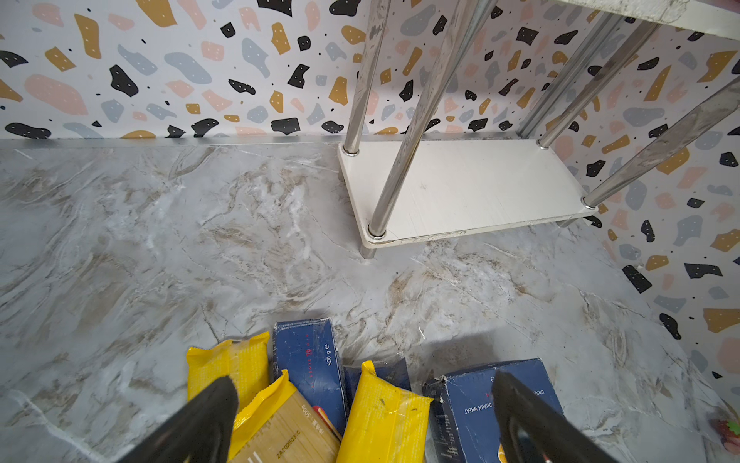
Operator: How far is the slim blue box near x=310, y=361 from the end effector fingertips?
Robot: 9.2 in
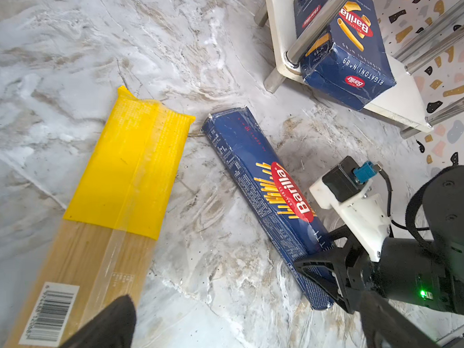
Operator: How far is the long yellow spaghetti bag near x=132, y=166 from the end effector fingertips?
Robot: 7.4 in
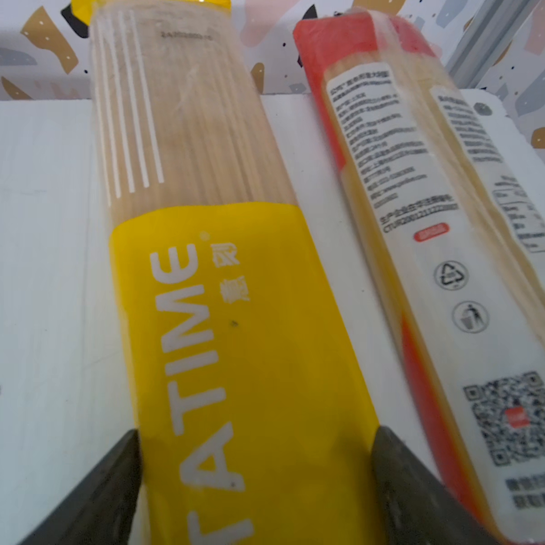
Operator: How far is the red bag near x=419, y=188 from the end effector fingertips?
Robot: 4.5 in
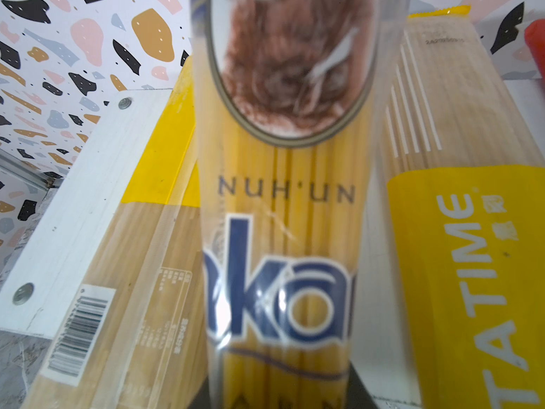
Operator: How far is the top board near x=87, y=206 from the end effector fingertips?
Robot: 6.9 in
